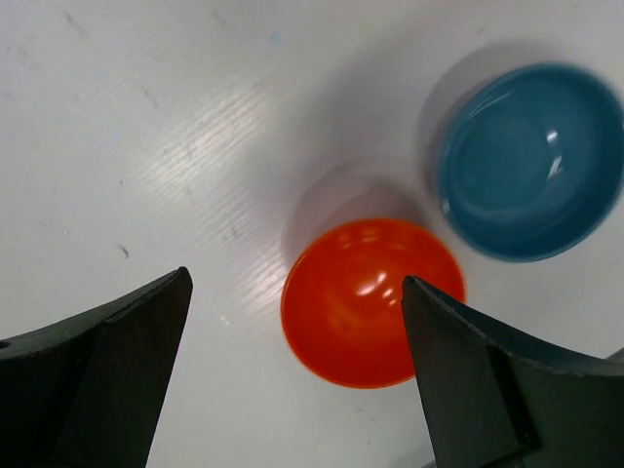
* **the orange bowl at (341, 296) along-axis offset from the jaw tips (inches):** 2.1
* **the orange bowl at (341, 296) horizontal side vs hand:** right
